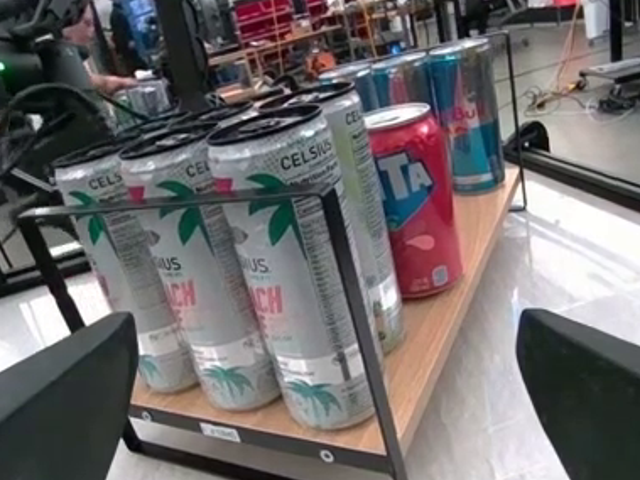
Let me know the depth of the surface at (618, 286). About 0.425m
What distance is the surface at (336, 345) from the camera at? About 0.260m
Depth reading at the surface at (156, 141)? About 0.278m
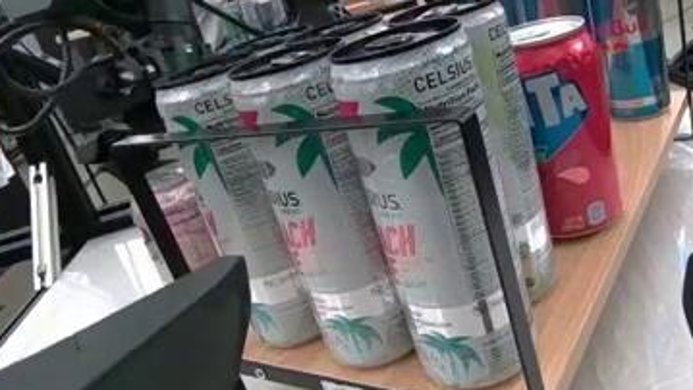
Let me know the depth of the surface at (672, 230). About 0.423m
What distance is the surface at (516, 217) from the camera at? About 0.300m
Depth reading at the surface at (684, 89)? About 0.541m
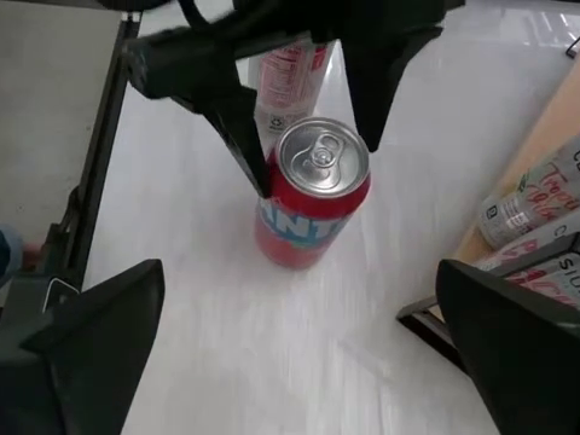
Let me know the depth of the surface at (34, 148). About 1.174m
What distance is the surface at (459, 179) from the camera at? About 0.390m
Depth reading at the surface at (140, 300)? About 0.090m
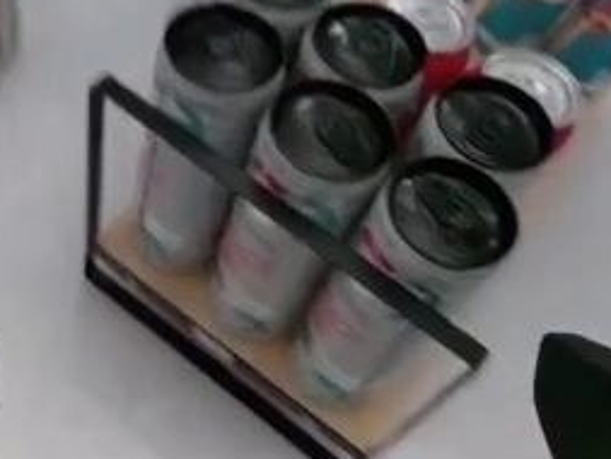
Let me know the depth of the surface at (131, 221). About 0.460m
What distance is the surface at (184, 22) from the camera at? About 0.343m
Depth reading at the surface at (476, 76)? About 0.368m
